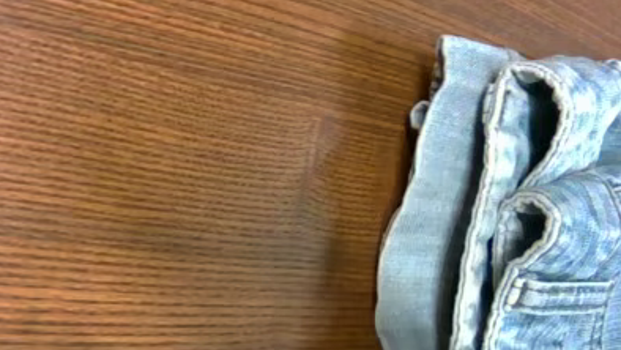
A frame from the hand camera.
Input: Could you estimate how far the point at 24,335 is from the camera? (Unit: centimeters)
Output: around 12.3 centimetres
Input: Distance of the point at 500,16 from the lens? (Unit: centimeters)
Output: around 21.5 centimetres
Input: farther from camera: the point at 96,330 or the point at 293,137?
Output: the point at 293,137
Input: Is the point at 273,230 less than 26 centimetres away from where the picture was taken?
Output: yes
